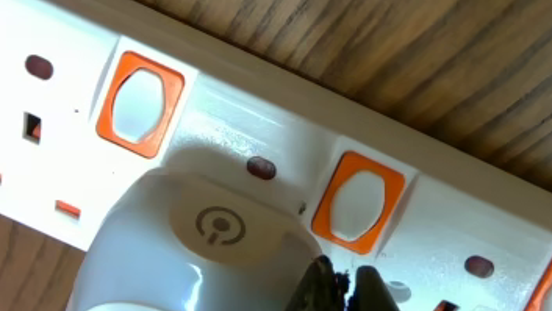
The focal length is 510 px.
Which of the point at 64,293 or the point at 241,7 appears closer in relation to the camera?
the point at 241,7

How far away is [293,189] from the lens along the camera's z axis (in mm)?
119

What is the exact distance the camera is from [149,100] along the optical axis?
11.8 cm

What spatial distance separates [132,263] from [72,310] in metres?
0.021

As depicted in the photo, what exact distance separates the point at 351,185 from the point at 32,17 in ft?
0.260

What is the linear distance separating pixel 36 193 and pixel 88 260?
0.044 m

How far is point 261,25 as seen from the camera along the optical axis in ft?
0.410

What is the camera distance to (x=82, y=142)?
0.128m

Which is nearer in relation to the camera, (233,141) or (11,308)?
(233,141)

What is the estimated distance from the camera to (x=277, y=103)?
11.4 centimetres

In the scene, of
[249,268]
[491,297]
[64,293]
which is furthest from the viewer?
[64,293]

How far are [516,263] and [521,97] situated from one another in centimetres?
3.9

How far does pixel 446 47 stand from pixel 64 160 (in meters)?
0.097

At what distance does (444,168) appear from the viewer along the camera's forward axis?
0.381 ft

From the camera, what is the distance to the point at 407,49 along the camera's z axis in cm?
11.7

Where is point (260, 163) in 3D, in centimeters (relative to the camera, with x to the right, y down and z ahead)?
(-0.3, 0.2, 11.8)

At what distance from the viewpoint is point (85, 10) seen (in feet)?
0.387

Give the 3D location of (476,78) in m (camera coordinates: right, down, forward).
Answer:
(0.048, -0.018, 0.116)

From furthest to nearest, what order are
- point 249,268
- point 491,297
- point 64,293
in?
point 64,293 → point 491,297 → point 249,268

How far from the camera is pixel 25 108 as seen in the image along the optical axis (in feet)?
0.419

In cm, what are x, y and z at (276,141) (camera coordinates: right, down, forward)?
(0.0, -0.3, 11.5)
